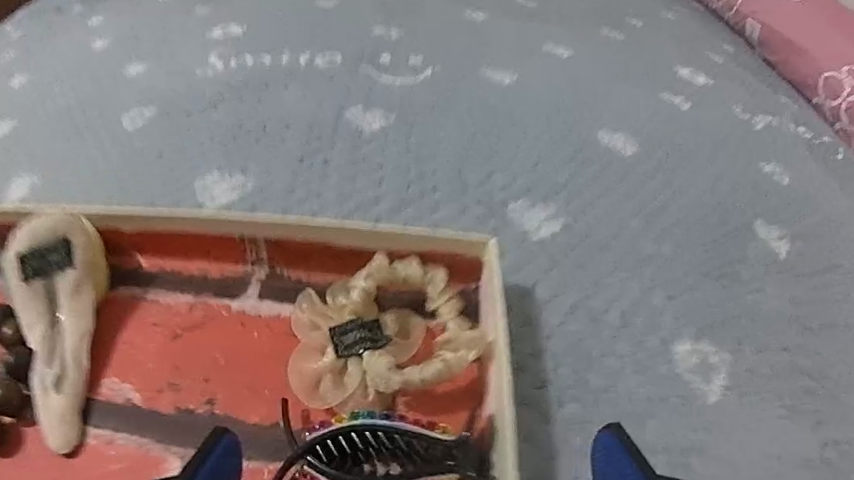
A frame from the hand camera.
From end to end, how long is the beige scrunchie?
1) 4.5 cm
2) 8.7 cm
3) 16.7 cm

2

